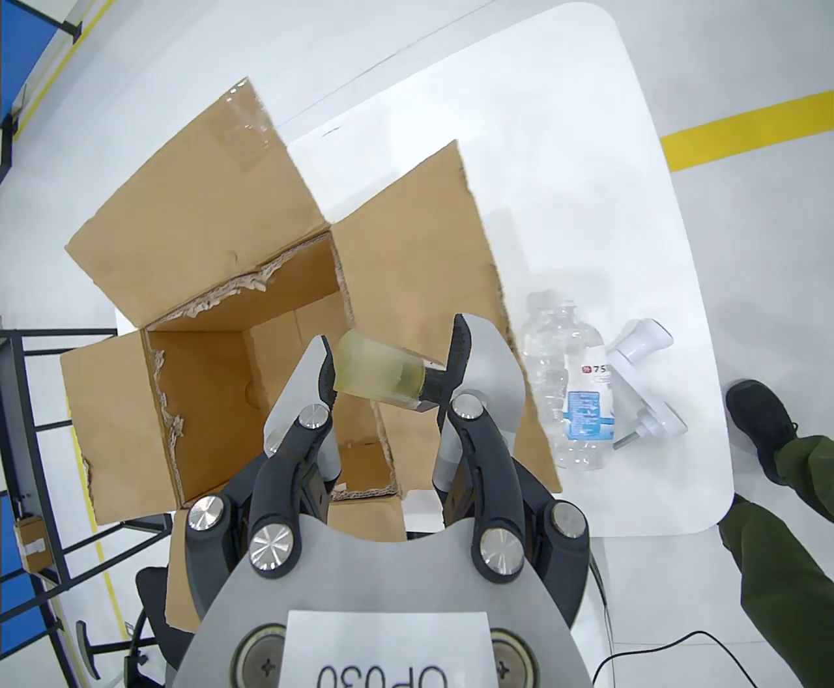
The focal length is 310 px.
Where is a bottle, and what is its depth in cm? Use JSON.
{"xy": [563, 352], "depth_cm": 30.2}
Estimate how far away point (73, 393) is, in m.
0.385
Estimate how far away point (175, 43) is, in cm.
153.3
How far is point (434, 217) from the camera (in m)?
0.219
